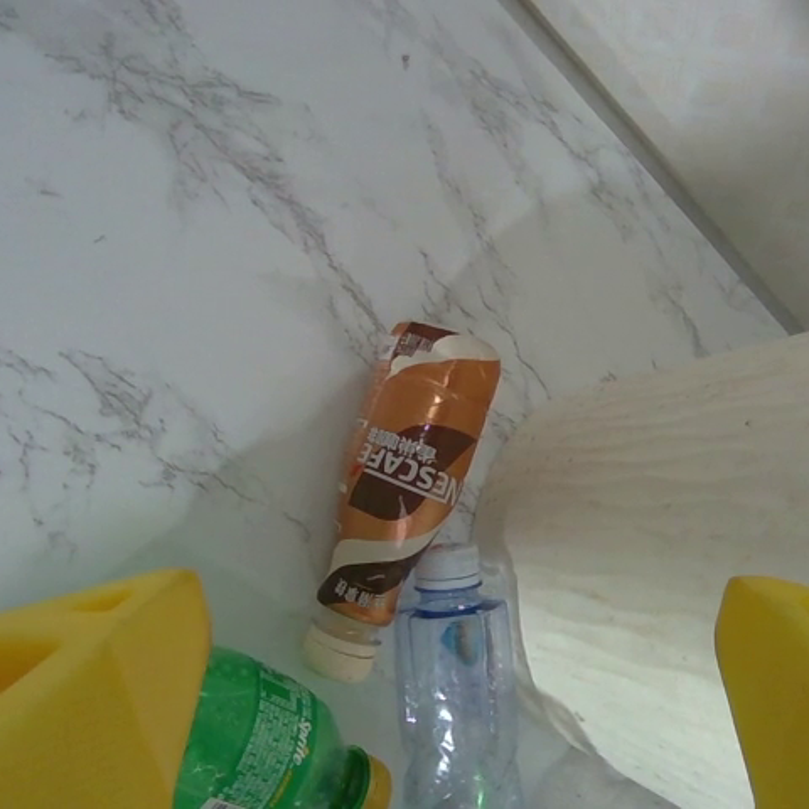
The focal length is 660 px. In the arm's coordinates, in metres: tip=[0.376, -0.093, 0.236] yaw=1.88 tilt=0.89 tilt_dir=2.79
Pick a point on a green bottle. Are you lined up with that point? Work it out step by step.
Green bottle: at (265, 733)
Spot straight below the gripper: (141, 530)
Error right in the image ≈ 0.035 m
Error up in the image ≈ -0.070 m
Image right, in the arm's axes = (cos(yaw), sin(yaw)) = (cos(1.88), sin(1.88)) = (-0.304, 0.953)
Image up, in the arm's axes = (-sin(yaw), cos(yaw)) = (-0.953, -0.304)
Move = error right × image right + error up × image up = 0.035 × (-0.304, 0.953) + (-0.070) × (-0.953, -0.304) = (0.056, 0.055) m
Target = tip + move = (0.376, -0.093) + (0.056, 0.055) = (0.432, -0.038) m
Length of the move = √(0.056² + 0.055²) = 0.078 m
Lined up (within 0.02 m)? 0.078 ≥ 0.02, so no
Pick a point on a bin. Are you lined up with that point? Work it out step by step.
Bin: at (728, 489)
Spot straight below the gripper: (141, 530)
Error right in the image ≈ 0.159 m
Error up in the image ≈ 0.020 m
Image right, in the arm's axes = (cos(yaw), sin(yaw)) = (cos(1.88), sin(1.88)) = (-0.304, 0.953)
Image up, in the arm's axes = (-sin(yaw), cos(yaw)) = (-0.953, -0.304)
Move = error right × image right + error up × image up = 0.159 × (-0.304, 0.953) + 0.020 × (-0.953, -0.304) = (-0.067, 0.145) m
Target = tip + move = (0.376, -0.093) + (-0.067, 0.145) = (0.309, 0.052) m
Length of the move = √((-0.067)² + 0.145²) = 0.160 m
Lined up (within 0.02 m)? 0.160 ≥ 0.02, so no
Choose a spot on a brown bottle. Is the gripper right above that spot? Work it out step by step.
Brown bottle: at (408, 472)
Spot straight below the gripper: (141, 530)
Error right in the image ≈ 0.095 m
Error up in the image ≈ 0.026 m
Image right, in the arm's axes = (cos(yaw), sin(yaw)) = (cos(1.88), sin(1.88)) = (-0.304, 0.953)
Image up, in the arm's axes = (-sin(yaw), cos(yaw)) = (-0.953, -0.304)
Move = error right × image right + error up × image up = 0.095 × (-0.304, 0.953) + 0.026 × (-0.953, -0.304) = (-0.054, 0.083) m
Target = tip + move = (0.376, -0.093) + (-0.054, 0.083) = (0.322, -0.010) m
Length of the move = √((-0.054)² + 0.083²) = 0.099 m
Lined up (within 0.02 m)? 0.099 ≥ 0.02, so no
